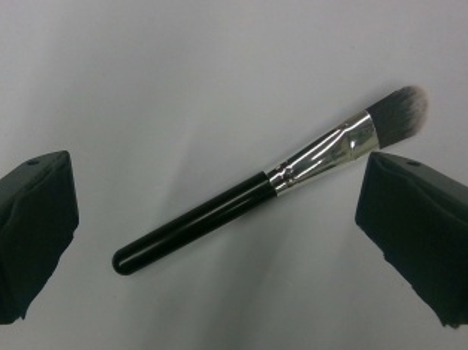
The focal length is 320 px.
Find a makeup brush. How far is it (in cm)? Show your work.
Location: (389, 121)
Opposite edges: (114, 258), (425, 103)
Apparent size = sqrt((425 - 114)^2 + (258 - 103)^2) = 347 px
Actual size: about 14.4 cm
Distance from the camera = focal length * actual size / apparent size = 320 * 14.4 / 347 = 13.3 cm
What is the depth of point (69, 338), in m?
0.16
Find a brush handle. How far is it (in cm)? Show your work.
Location: (225, 207)
Opposite edges: (115, 267), (270, 183)
Apparent size = sqrt((270 - 115)^2 + (267 - 183)^2) = 176 px
Actual size: about 7.6 cm
Distance from the camera = focal length * actual size / apparent size = 320 * 7.6 / 176 = 13.8 cm
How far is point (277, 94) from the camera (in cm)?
14.1
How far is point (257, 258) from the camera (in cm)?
14.6
